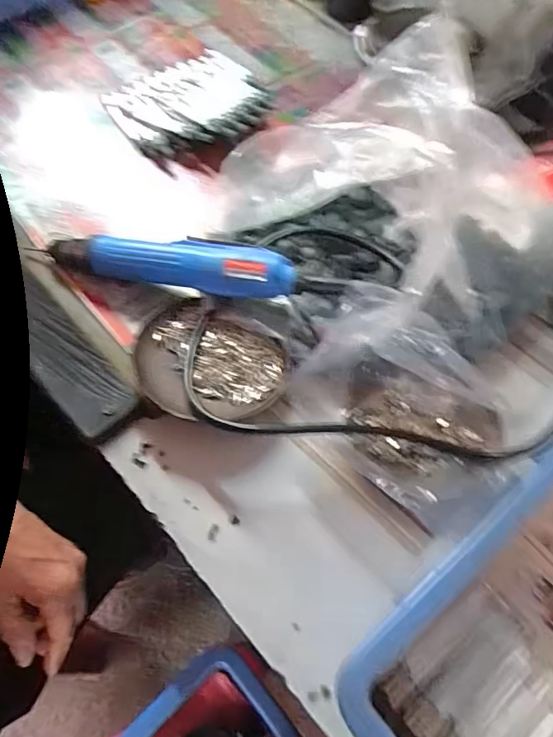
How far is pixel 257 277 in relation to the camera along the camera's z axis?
0.37 meters

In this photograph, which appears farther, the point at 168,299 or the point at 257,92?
the point at 257,92

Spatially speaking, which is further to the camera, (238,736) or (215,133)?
(215,133)

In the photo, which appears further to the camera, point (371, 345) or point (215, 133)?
point (215, 133)

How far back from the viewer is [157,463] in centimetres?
35.8

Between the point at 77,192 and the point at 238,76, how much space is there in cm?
25.0

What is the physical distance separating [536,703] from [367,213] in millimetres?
394

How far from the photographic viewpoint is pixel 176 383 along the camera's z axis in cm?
36.1

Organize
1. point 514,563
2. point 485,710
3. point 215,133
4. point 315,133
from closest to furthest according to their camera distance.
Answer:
point 485,710, point 514,563, point 315,133, point 215,133

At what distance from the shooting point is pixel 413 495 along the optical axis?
1.046 ft

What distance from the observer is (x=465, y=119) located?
420mm

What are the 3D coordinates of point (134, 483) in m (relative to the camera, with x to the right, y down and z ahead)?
(-0.100, 0.081, 0.350)

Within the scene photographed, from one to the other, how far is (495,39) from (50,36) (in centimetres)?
49.4

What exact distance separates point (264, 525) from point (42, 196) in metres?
0.54

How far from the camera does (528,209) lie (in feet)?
1.50

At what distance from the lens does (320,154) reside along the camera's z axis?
392 millimetres

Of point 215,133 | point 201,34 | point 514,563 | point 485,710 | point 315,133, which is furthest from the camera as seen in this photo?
point 201,34

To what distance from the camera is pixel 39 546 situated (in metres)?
0.35

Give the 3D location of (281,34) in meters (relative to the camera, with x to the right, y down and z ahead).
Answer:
(0.007, -0.415, 0.620)

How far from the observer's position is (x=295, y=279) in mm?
374

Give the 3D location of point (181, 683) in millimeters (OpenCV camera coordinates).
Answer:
(-71, 234, 370)

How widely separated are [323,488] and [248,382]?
94 millimetres

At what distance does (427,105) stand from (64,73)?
400mm
